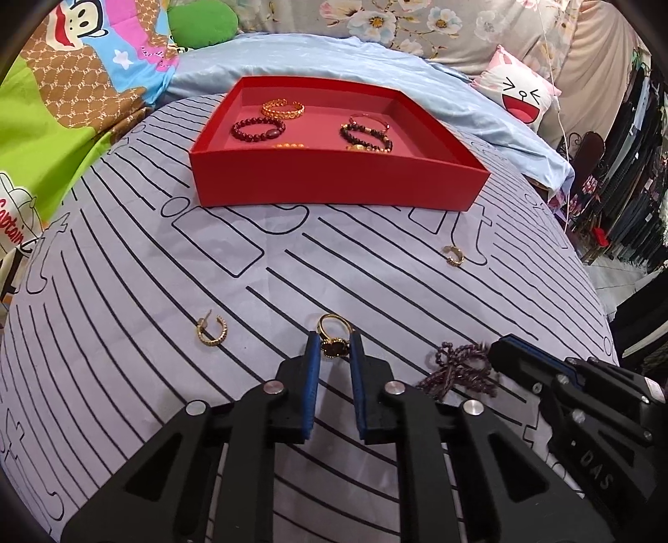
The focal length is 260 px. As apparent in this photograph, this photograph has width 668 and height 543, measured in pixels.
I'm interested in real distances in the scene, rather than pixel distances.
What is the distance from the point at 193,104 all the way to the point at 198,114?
6.1cm

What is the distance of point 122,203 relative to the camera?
0.169 meters

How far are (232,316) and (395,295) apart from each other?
101mm

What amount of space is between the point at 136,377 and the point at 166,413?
0.028m

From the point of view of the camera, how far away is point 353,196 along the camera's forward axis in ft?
0.638

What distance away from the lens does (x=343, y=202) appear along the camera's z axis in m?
0.199

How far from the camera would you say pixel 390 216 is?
0.203 m

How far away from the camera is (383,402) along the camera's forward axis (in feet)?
0.243

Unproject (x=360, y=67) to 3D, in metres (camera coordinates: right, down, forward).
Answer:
(0.063, -0.485, 0.468)

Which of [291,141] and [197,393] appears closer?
[197,393]

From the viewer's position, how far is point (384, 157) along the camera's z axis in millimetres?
166

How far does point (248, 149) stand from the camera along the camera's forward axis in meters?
0.145

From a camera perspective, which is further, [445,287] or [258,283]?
[445,287]

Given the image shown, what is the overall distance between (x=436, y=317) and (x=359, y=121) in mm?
288

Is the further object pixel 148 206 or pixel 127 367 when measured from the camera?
pixel 148 206

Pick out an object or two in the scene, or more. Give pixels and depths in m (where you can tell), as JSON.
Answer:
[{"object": "green cushion", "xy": [200, 21]}, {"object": "dark purple bead bracelet", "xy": [459, 369]}, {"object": "dark stone", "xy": [332, 341], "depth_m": 0.135}, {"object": "red tray", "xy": [334, 183], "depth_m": 0.181}, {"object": "white face pillow", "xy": [518, 90], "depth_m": 0.691}, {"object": "gold hoop earring", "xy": [213, 331]}]

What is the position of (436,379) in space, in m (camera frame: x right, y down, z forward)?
(0.059, 0.062, 0.129)

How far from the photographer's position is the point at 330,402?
0.119m
